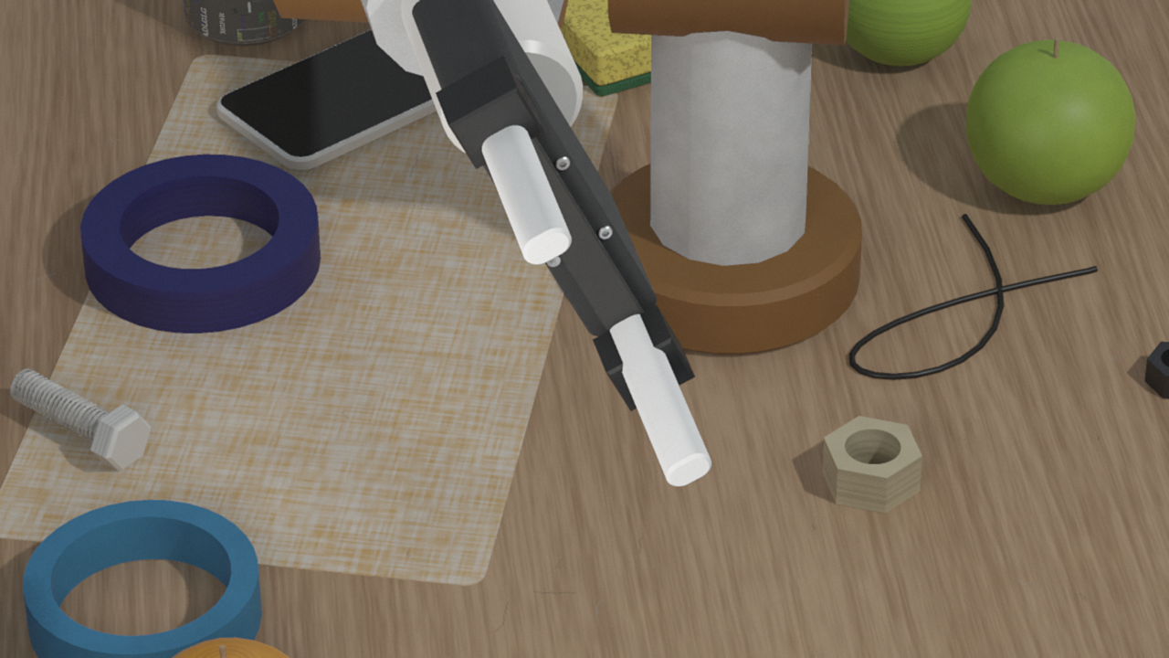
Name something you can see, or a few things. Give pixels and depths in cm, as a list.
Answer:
- bolt (86,419): 164.8 cm
- nut (871,464): 161.6 cm

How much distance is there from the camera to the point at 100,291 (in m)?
1.74

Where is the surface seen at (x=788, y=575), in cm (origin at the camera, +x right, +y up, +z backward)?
(8.8, -10.6, -158.9)

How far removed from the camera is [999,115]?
1767 mm

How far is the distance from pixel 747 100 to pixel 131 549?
33.9 centimetres

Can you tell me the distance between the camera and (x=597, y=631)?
1.56 m

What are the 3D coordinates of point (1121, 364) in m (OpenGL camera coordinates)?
(0.248, -0.016, -1.705)

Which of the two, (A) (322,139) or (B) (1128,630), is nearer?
(B) (1128,630)

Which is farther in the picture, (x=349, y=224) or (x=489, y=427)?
(x=349, y=224)

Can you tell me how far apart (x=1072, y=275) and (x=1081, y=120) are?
74 mm

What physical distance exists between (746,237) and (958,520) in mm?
176

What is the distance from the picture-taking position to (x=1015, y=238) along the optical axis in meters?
1.78

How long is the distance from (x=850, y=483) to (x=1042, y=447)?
99mm

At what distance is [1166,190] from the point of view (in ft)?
5.95

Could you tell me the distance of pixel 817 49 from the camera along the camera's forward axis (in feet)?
6.29

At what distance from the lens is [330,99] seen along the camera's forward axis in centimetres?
186.8

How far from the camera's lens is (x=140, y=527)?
1588mm

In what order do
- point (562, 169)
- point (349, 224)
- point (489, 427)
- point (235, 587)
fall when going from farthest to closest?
1. point (349, 224)
2. point (489, 427)
3. point (235, 587)
4. point (562, 169)
